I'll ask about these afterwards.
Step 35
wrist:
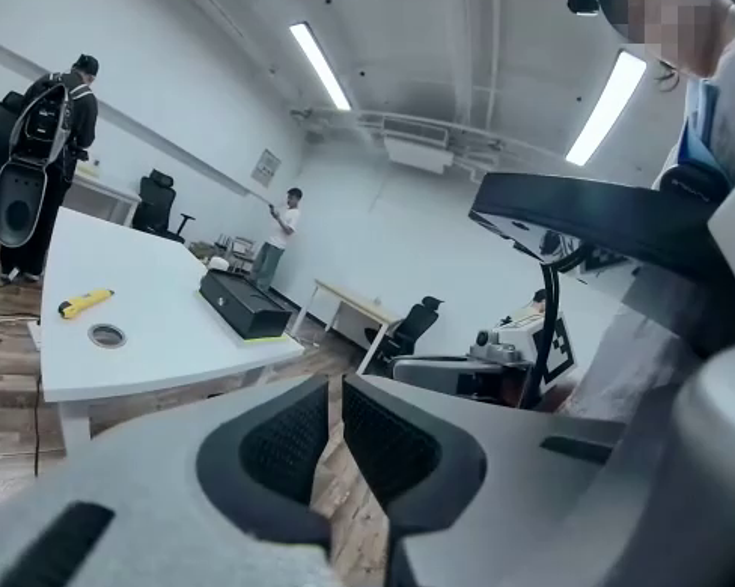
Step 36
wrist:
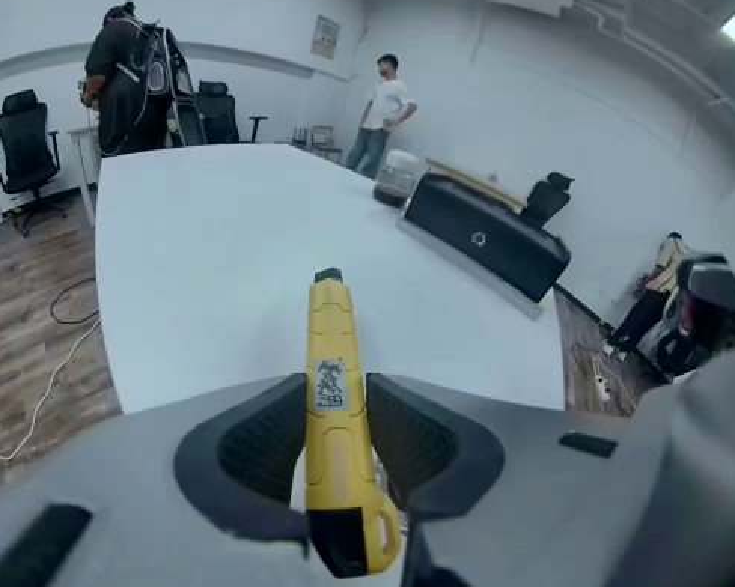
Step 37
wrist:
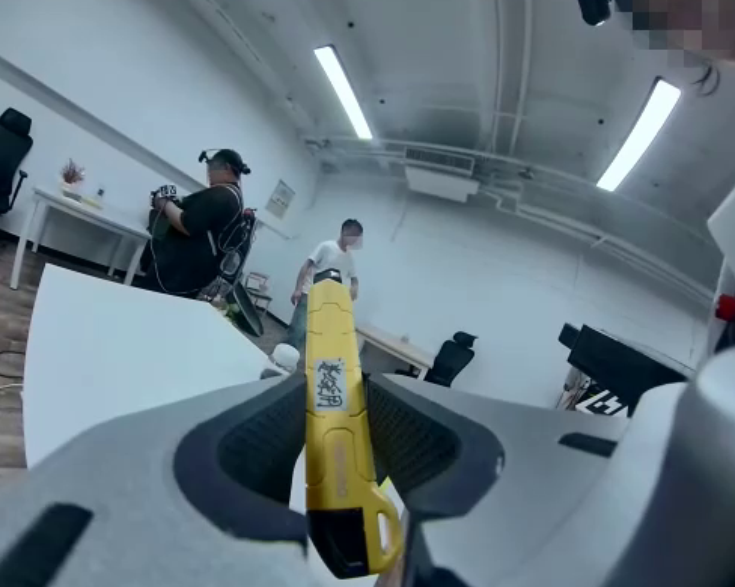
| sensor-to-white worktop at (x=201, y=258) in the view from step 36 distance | 0.18 m. |
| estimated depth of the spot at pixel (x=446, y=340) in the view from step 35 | 2.99 m. |
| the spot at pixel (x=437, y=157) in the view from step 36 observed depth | 2.63 m. |
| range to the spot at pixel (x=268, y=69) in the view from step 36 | 1.81 m. |
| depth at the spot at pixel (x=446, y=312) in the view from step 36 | 0.24 m. |
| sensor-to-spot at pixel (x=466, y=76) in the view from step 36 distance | 1.94 m. |
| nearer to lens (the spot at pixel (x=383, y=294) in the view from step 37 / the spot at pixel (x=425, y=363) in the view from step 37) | The spot at pixel (x=425, y=363) in the view from step 37. |
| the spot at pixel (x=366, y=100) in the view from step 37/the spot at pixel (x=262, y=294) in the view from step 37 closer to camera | The spot at pixel (x=366, y=100) in the view from step 37. |
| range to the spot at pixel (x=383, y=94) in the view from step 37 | 2.16 m. |
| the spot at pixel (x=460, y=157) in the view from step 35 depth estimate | 2.48 m. |
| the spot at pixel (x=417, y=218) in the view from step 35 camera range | 3.21 m. |
